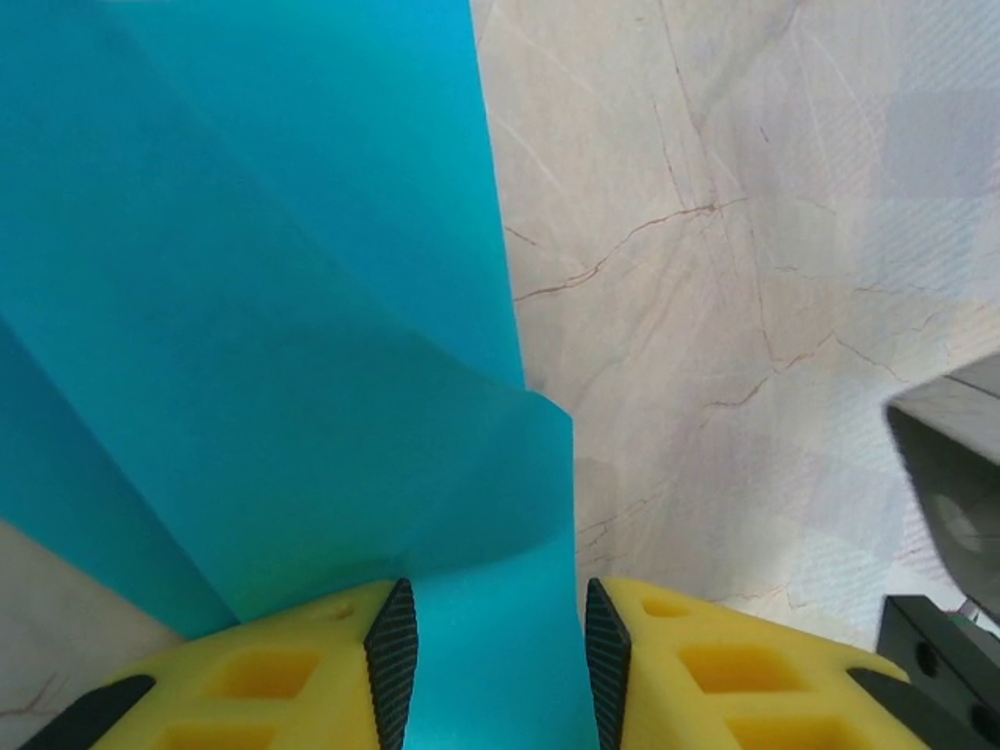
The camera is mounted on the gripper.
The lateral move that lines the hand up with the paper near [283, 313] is twenty-five millimetres left.
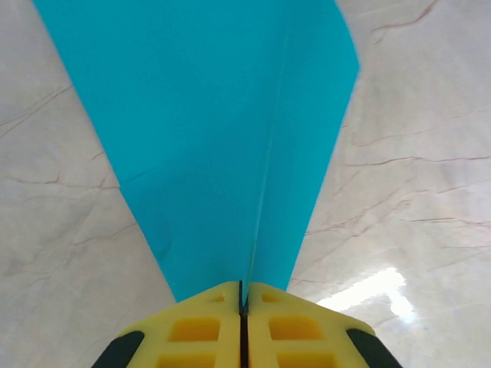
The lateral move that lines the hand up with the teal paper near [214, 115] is ten millimetres left.
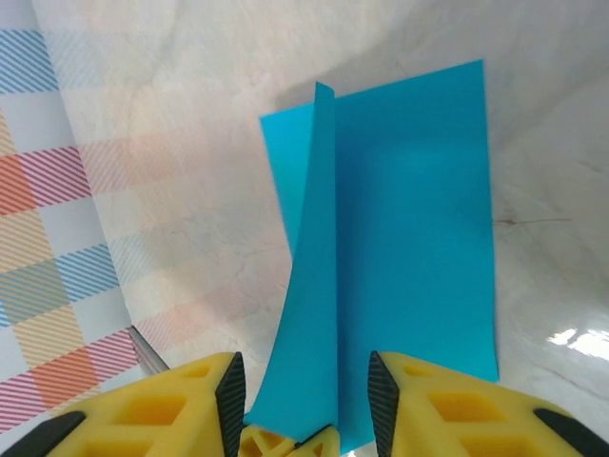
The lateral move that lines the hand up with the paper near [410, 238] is thirty-seven millimetres right.
